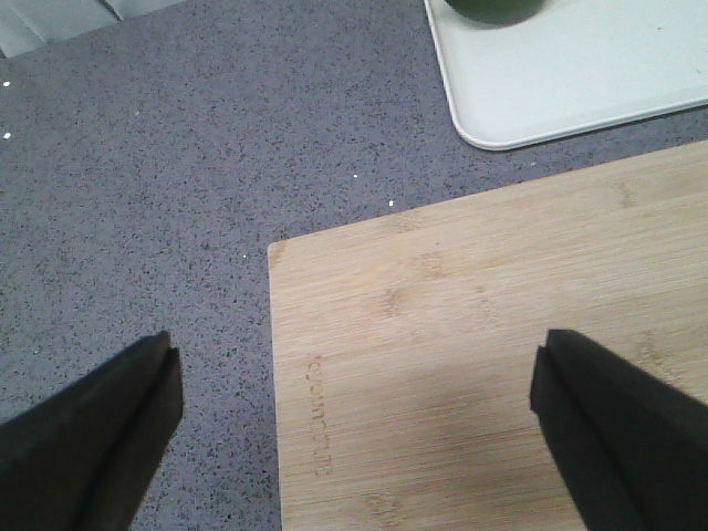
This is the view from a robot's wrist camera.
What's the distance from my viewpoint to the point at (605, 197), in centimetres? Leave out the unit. 34
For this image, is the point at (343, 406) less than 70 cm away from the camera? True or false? true
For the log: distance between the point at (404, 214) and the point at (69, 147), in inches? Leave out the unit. 13
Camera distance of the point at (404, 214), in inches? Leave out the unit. 14
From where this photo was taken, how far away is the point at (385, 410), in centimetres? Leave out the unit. 31
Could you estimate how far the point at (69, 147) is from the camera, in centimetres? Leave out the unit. 50
